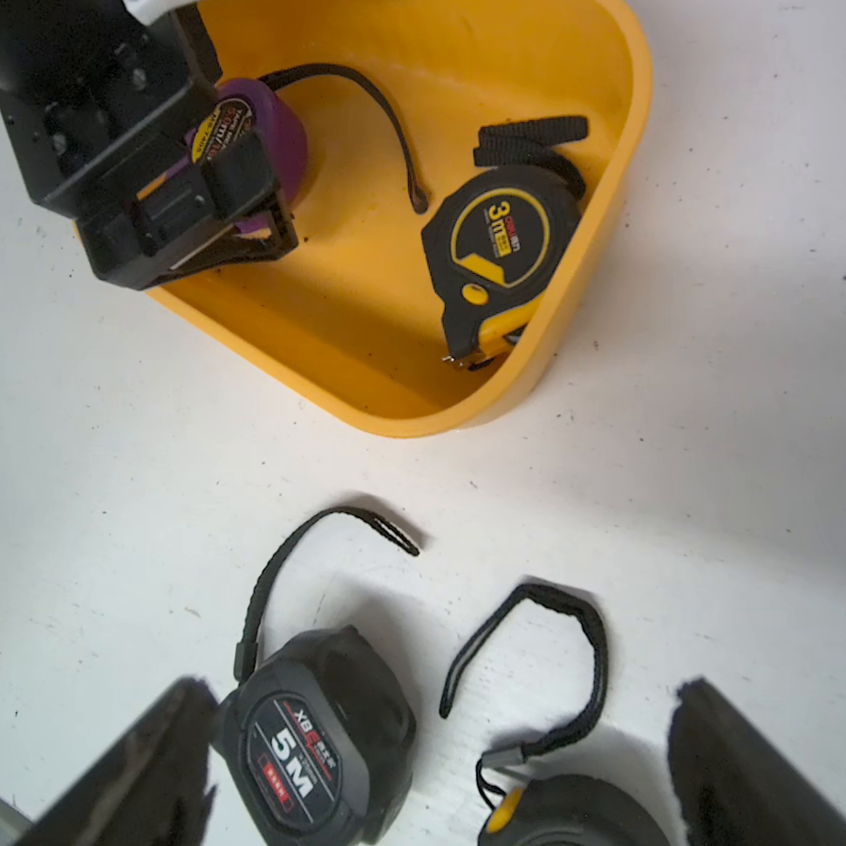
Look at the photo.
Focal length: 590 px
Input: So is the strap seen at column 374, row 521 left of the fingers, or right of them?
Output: Left for the strap seen at column 374, row 521.
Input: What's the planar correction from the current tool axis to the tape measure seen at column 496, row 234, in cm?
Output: Move the gripper 2.4 cm to the right and 3.4 cm up.
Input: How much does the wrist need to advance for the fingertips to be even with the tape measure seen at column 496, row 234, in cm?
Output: The tape measure seen at column 496, row 234 is 16.1 cm ahead.
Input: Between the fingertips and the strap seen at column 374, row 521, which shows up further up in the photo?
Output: The strap seen at column 374, row 521 is further up in the photo.
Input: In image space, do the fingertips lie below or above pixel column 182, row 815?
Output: In the 2D image, the fingertips are above pixel column 182, row 815.
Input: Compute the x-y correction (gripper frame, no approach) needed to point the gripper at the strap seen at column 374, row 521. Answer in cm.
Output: Aligning the claw with the strap seen at column 374, row 521 in the gripper's own frame takes 2.4 cm to the left and 7.1 cm down.
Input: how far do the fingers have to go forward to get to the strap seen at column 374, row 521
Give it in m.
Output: 0.131 m along the approach axis.
